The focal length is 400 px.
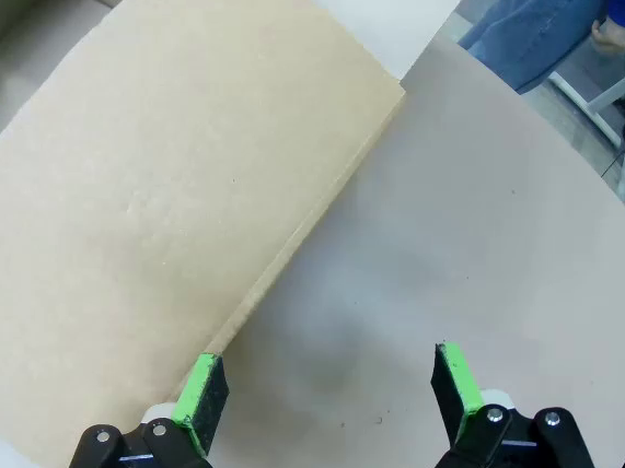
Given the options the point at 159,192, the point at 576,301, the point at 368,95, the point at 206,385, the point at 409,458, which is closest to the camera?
the point at 206,385

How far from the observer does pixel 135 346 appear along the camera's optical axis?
136 mm

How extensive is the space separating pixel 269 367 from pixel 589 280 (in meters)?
0.28

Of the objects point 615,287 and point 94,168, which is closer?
point 94,168

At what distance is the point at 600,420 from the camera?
27.3cm

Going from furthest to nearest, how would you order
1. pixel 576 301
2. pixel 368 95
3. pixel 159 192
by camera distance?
pixel 576 301 > pixel 368 95 > pixel 159 192

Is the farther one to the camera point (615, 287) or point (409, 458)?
point (615, 287)

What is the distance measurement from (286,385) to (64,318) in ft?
0.52

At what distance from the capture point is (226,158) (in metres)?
0.15

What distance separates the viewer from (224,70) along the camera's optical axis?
5.78 inches

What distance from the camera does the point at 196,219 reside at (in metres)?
0.14

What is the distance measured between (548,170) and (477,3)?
4.329 feet

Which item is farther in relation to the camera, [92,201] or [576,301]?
[576,301]

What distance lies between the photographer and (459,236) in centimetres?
28.3

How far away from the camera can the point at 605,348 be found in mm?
286

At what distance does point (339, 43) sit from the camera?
6.52 inches

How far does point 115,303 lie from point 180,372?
0.120 ft

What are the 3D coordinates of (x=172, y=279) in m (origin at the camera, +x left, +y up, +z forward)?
(0.052, -0.017, 0.141)

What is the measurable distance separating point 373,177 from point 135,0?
0.20m

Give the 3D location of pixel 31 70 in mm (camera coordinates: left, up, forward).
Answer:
(239, 141, 258)

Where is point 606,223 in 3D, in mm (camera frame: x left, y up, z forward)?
(-284, 12, 309)

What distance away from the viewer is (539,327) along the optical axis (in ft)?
0.92

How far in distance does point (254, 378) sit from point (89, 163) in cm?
17.5
